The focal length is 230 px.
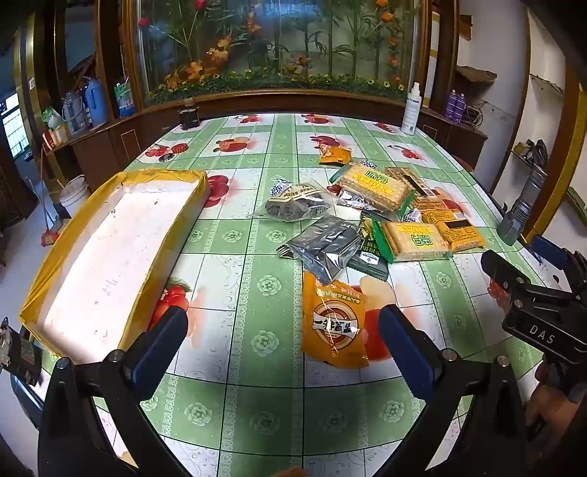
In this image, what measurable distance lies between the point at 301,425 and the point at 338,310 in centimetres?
9.8

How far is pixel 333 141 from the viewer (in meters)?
0.469

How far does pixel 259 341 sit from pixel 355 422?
0.349 feet

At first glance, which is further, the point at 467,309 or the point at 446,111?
the point at 446,111

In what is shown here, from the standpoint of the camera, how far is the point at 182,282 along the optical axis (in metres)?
0.215

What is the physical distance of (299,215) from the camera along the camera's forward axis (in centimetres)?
25.7

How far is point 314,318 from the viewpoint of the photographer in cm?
17.0

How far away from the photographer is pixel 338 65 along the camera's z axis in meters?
1.023

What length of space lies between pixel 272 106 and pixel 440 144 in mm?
1111

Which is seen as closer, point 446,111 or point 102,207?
point 102,207

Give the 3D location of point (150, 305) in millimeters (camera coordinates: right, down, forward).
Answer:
(-123, 61, 180)

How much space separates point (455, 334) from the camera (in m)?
0.164

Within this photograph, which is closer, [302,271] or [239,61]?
[302,271]

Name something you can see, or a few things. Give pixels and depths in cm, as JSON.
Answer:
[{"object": "round brown emblem", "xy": [334, 323], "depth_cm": 16.7}]

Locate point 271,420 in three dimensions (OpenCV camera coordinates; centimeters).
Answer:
(-0.8, 13.3, 12.9)

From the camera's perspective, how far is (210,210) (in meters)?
0.296

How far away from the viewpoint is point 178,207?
0.299 metres

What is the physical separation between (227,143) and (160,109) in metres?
1.047
